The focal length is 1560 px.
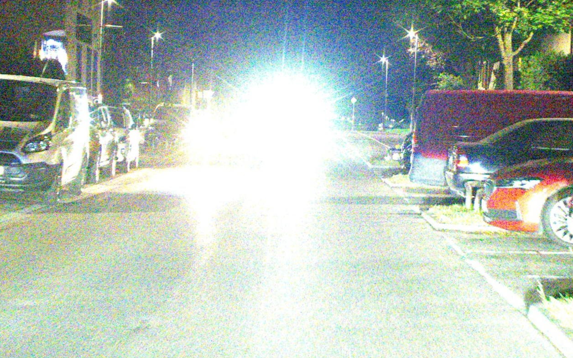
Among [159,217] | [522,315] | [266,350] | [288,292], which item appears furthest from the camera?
[159,217]

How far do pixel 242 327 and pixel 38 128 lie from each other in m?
13.3

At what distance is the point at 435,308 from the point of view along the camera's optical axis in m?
12.0

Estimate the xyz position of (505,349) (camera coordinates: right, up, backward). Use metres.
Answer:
(1.37, -1.07, -9.81)

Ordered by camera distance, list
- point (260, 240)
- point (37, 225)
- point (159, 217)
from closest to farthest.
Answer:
1. point (260, 240)
2. point (37, 225)
3. point (159, 217)

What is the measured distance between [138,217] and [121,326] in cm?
1054

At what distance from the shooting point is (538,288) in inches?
515

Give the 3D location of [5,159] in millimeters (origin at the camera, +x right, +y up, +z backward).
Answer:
(-4193, 292, -23431)

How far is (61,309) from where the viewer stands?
11.7 metres

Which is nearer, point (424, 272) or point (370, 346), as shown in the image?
point (370, 346)

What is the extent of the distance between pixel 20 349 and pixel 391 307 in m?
3.17

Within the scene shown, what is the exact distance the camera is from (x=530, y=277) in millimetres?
13862

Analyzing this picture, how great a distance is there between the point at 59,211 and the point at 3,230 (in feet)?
10.9

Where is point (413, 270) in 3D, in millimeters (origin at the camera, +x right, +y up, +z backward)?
(1194, -853, -14704)

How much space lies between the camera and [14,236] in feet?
58.4

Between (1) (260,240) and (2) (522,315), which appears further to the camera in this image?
(1) (260,240)

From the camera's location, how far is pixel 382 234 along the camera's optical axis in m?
18.8

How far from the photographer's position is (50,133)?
23.6 metres

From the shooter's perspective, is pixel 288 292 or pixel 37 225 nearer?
pixel 288 292

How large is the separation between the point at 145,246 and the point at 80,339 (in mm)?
6652

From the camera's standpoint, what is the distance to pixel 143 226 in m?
19.9

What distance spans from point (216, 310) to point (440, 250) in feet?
17.6

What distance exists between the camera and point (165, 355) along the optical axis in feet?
32.1
